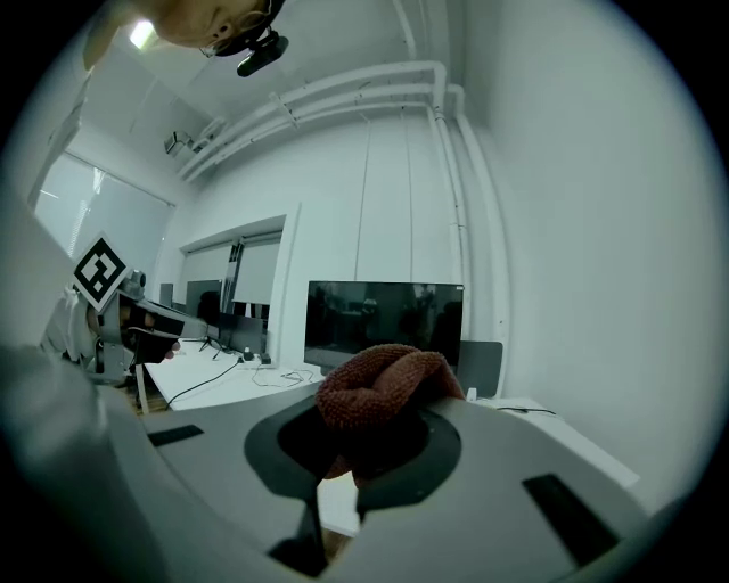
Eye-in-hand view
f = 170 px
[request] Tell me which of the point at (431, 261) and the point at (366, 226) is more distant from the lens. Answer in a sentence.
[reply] That would be the point at (366, 226).
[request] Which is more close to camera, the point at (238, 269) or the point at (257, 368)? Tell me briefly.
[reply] Closer: the point at (257, 368)
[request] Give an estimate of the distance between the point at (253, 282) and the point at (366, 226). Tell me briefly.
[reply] ~112.6 centimeters
